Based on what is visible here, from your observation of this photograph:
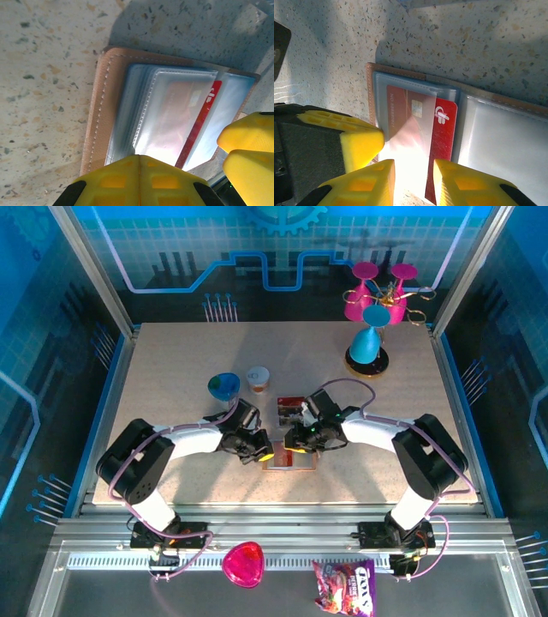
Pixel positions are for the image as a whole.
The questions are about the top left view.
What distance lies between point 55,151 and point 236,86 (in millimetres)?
133

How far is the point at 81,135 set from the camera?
79mm

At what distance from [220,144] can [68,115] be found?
0.106 metres

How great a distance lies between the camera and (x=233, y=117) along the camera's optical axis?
16.1cm

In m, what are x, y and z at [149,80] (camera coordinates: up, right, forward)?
(0.009, 0.005, 0.070)

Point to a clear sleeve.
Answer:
[171,111]

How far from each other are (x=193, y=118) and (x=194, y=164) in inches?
2.73

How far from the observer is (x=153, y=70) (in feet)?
0.226

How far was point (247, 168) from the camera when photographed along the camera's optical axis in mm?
84

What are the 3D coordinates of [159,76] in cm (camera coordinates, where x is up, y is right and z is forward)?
(1.1, 0.9, 7.1)

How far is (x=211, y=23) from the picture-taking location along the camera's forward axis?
95 millimetres

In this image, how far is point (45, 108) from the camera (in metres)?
0.062

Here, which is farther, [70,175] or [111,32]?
[70,175]

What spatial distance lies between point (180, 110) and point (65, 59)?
0.064 m

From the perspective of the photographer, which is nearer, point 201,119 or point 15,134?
point 15,134

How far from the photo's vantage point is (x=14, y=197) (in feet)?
0.240

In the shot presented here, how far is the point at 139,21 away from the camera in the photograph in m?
0.068

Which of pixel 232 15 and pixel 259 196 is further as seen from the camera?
pixel 232 15
